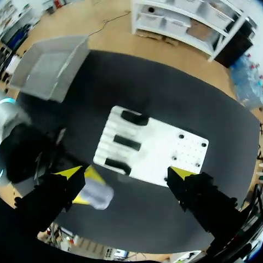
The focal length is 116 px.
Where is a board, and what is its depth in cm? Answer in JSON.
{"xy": [151, 150], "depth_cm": 28.7}
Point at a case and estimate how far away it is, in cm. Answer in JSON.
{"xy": [97, 195], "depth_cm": 13.1}
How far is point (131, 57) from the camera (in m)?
0.333
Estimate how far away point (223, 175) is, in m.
0.274
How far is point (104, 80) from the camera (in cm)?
32.2
